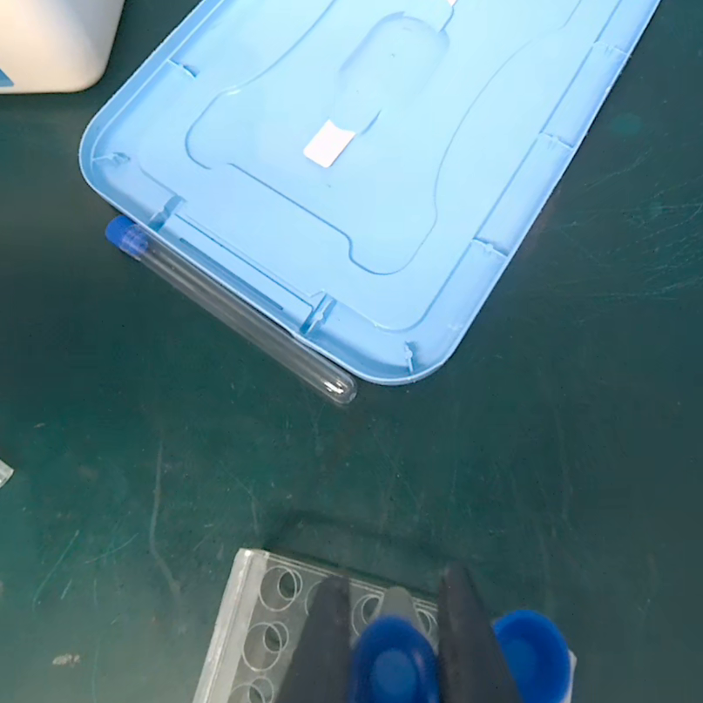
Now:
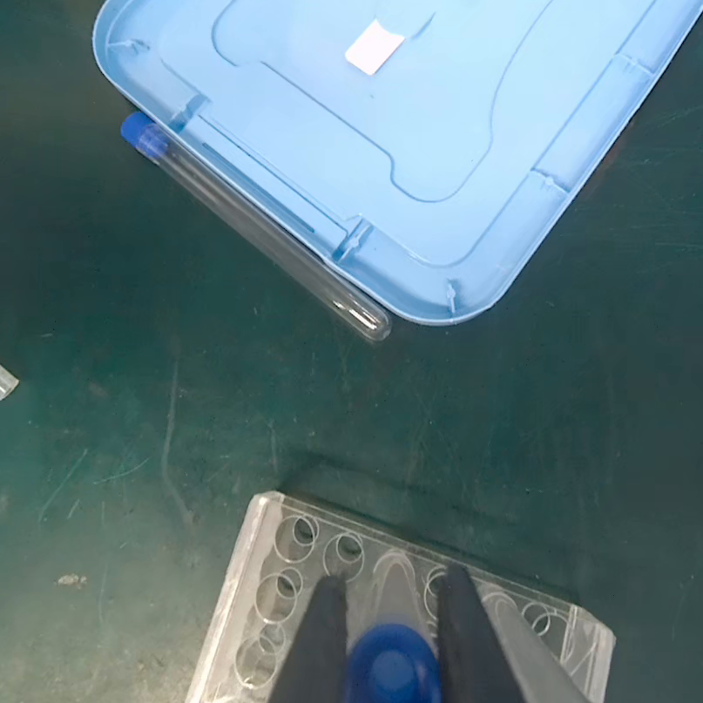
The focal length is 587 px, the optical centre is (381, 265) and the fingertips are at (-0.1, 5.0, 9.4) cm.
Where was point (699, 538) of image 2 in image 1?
[652, 562]
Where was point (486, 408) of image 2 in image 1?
[448, 457]
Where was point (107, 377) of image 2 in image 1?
[96, 460]
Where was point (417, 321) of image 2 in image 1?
[380, 382]
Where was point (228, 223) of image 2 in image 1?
[205, 308]
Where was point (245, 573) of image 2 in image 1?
[233, 623]
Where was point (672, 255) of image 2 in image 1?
[604, 304]
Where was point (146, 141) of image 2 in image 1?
[129, 241]
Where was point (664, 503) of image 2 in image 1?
[616, 532]
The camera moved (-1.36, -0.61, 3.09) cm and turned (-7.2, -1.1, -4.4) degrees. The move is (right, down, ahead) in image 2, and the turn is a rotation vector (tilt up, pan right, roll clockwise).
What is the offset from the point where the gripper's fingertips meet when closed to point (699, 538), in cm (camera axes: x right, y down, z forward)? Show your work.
Same point in image 1: (652, 562)
Lens distortion: small
With the camera's turn undone = (652, 562) rotated by (7.2, 1.1, 4.4) degrees = (631, 495)
Parallax in x = 631 − 699 = -68 px
Pixels from centre = 631 − 381 = 250 px
Depth = (focal length × move right − pixels from centre × move ahead) ÷ parallax = (587 × (-1.36) − 250 × 3.09) ÷ (-68) = (-798.32 − 772.5) ÷ (-68) = -1570.82 ÷ (-68) = 23.1 cm
Right of the camera ≈ 12.5 cm
Down from the camera ≈ 10.1 cm
From the fingertips = (right, down, depth) − fingertips = (12.5, 10.1, 23.1) − (-0.1, 5.0, 9.4) = (12.6, 5.1, 13.7) cm
Between the fingers? no
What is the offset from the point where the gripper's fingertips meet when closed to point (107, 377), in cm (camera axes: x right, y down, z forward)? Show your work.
Same point in image 1: (96, 460)
Lens distortion: small, but non-square pixels can throw off triangulation
Depth ≈ 26.3 cm
Right of the camera ≈ -12.3 cm
Down from the camera ≈ 4.7 cm
From the fingertips = (right, down, depth) − fingertips = (-12.3, 4.7, 26.3) − (-0.1, 5.0, 9.4) = (-12.2, -0.3, 16.9) cm
Between the fingers? no
